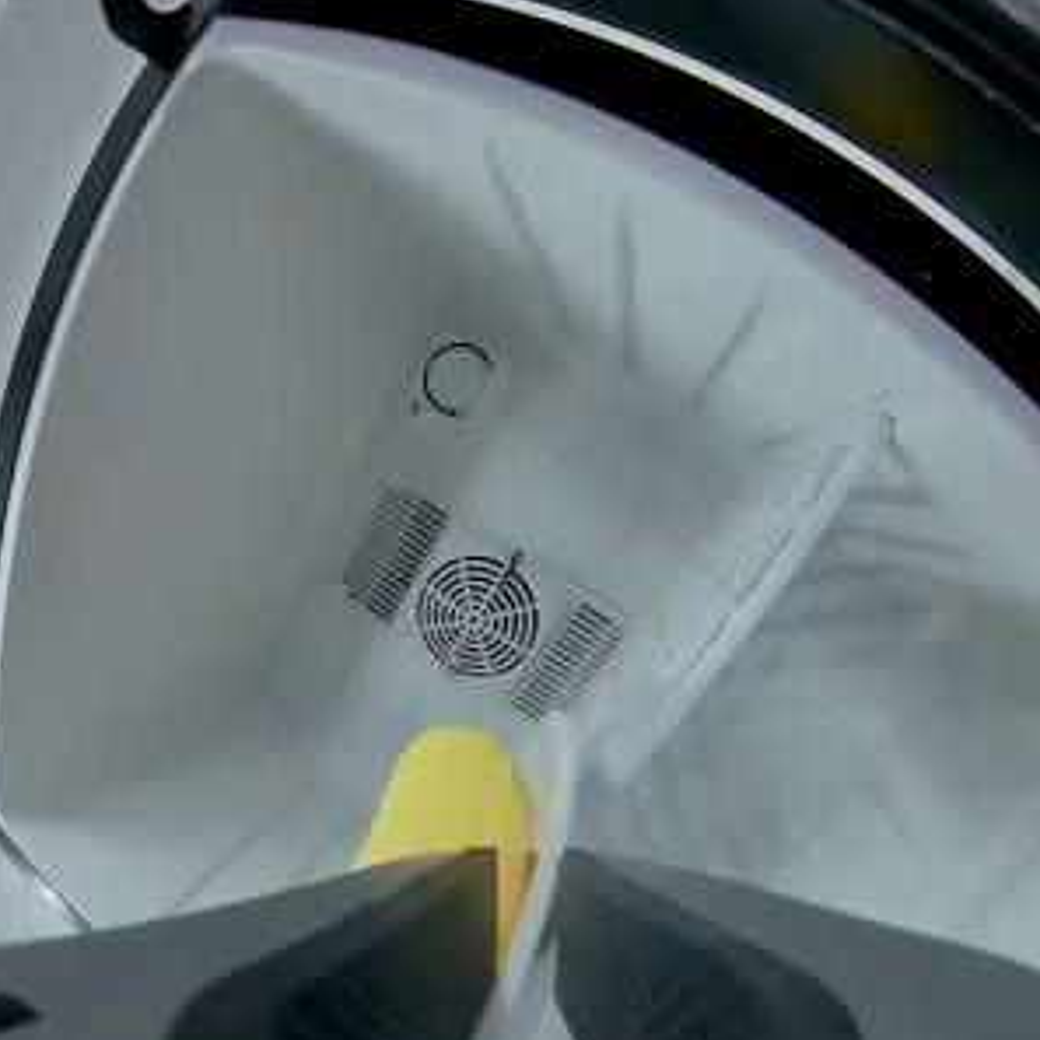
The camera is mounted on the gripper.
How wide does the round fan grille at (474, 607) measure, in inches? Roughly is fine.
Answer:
about 3 inches
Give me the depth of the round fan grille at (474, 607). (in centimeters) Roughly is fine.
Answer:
about 34 centimeters
